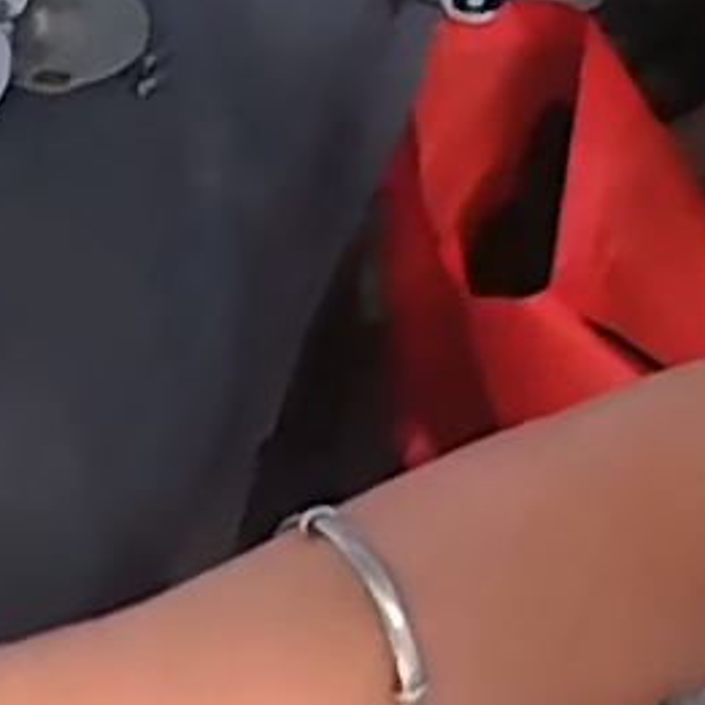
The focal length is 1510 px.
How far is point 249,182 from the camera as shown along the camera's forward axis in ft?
1.658

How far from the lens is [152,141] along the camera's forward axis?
490mm

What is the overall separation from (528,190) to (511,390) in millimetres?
157

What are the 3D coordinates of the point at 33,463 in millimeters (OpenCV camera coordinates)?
(-87, 30, 418)

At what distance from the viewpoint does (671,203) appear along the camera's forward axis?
34.28 inches

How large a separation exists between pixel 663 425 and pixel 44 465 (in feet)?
0.555

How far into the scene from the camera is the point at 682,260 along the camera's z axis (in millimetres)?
860

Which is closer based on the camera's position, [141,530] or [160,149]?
[141,530]

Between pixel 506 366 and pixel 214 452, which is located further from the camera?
pixel 506 366

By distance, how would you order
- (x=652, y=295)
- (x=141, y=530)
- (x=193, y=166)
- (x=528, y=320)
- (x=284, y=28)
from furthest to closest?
1. (x=652, y=295)
2. (x=528, y=320)
3. (x=284, y=28)
4. (x=193, y=166)
5. (x=141, y=530)

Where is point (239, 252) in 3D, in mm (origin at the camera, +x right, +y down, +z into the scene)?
(-36, -32, 482)

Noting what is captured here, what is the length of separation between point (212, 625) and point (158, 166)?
19.9 cm

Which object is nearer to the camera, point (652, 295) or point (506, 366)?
point (506, 366)

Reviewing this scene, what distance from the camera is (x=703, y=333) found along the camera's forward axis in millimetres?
845

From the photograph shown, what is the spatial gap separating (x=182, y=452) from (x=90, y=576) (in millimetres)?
46

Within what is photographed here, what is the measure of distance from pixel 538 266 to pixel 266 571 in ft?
1.761

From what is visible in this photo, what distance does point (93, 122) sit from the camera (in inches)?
19.55

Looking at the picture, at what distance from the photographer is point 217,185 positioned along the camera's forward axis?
490mm

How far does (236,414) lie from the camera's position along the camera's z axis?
17.89 inches

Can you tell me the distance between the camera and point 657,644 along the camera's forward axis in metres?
0.357

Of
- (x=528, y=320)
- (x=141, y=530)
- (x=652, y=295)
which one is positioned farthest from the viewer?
(x=652, y=295)

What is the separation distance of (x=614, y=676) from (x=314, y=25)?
311 millimetres

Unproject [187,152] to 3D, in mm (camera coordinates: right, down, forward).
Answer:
(-54, -65, 491)
